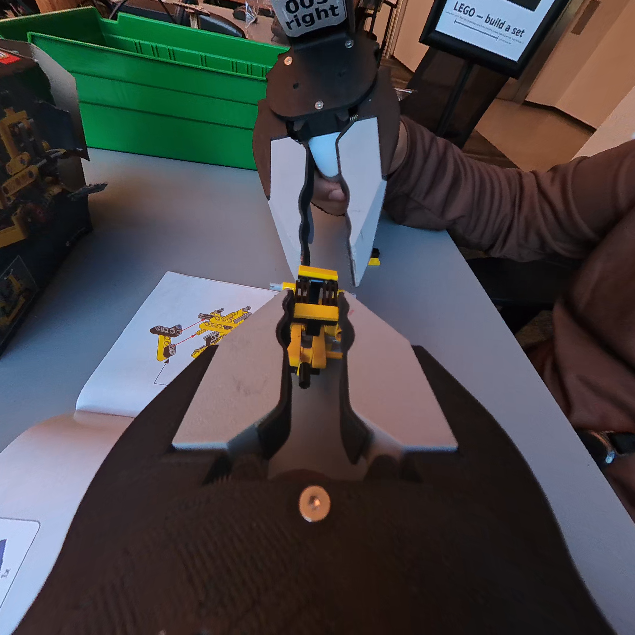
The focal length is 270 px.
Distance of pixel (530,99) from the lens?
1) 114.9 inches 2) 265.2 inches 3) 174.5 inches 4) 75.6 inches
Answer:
3
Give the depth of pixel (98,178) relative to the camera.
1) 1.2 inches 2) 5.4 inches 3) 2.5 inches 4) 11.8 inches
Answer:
4
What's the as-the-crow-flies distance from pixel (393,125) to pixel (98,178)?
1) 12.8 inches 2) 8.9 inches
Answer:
1
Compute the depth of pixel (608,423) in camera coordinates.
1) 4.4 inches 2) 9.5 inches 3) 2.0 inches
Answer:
2
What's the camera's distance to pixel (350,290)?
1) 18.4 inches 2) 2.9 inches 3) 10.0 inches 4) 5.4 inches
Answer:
3
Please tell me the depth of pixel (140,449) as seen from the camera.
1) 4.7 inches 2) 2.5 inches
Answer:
2
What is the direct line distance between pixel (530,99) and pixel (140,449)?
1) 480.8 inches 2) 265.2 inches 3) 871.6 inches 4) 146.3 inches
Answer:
2
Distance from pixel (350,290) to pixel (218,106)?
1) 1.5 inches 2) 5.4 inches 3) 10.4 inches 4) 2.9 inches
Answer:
3
